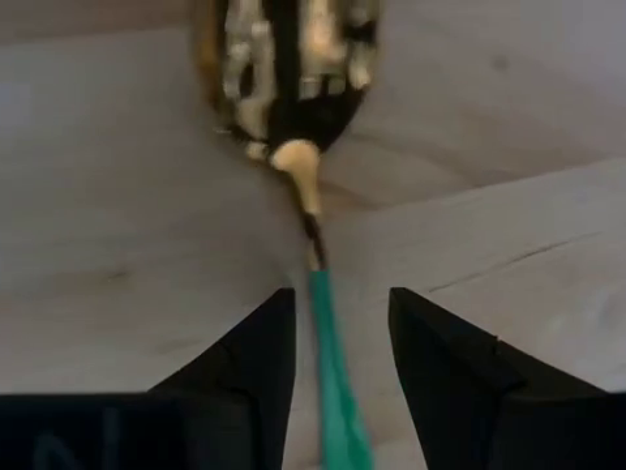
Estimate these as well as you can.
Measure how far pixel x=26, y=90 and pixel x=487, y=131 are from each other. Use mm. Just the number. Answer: 101
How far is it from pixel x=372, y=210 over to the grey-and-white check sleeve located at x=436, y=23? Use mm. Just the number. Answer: Can't see any grey-and-white check sleeve.
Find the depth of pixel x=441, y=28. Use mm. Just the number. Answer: 93
